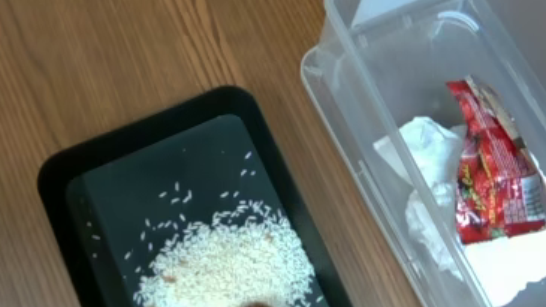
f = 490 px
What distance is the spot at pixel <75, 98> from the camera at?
It's about 42.2 cm away.

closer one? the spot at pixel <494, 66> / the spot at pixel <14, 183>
The closer one is the spot at pixel <14, 183>.

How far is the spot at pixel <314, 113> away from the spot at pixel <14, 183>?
approx 26.9 cm

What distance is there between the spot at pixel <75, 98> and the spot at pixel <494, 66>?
Close to 38.3 cm.

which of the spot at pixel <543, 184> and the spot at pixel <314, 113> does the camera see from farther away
The spot at pixel <314, 113> is further away.

